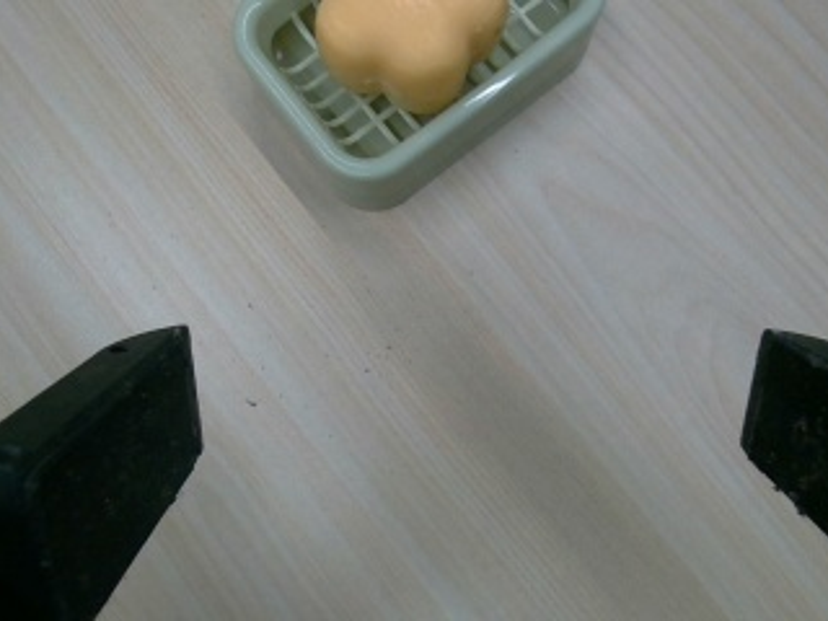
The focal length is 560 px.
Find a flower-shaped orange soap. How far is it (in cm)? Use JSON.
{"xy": [399, 45], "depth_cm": 17.3}
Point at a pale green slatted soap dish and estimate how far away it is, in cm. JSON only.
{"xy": [412, 143], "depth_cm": 19.0}
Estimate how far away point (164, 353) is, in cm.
7.9
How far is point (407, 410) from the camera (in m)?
0.213
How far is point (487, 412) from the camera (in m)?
0.213
